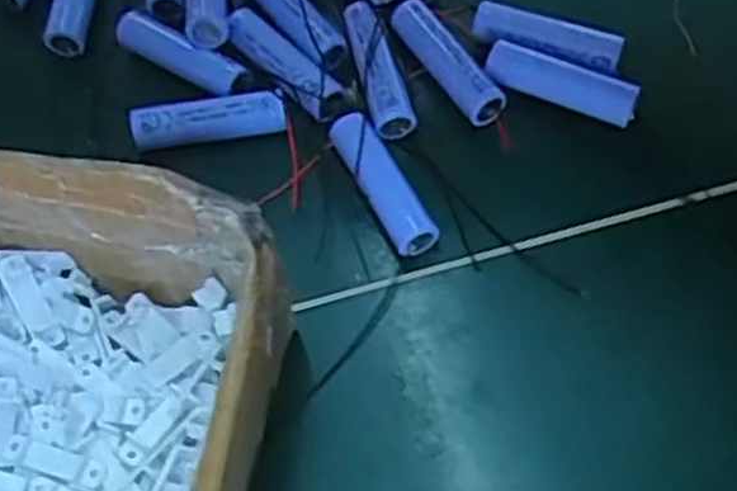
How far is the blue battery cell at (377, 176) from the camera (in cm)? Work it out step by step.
Endpoints: (342, 115), (425, 253)
Physical size ~ 6.6 cm
Size in pixels = sqrt((425 - 342)**2 + (253 - 115)**2) = 161 px
Focal length ~ 940 px
Distance = focal length * physical size / size in pixels = 940 * 6.6 / 161 = 38.5 cm
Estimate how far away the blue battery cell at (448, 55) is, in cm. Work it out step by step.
Endpoints: (397, 5), (497, 119)
Physical size ~ 6.6 cm
Size in pixels = sqrt((497 - 397)**2 + (119 - 5)**2) = 152 px
Distance = focal length * physical size / size in pixels = 940 * 6.6 / 152 = 40.8 cm
